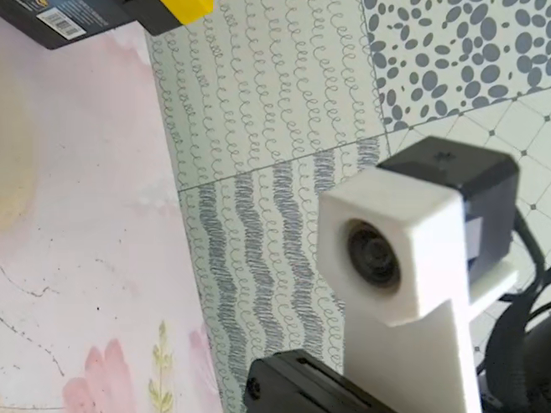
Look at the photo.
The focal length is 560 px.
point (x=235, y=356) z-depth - 0.79m.
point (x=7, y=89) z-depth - 0.44m.
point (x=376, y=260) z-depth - 0.16m.
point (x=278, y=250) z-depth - 0.77m.
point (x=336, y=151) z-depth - 0.75m.
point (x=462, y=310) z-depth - 0.15m.
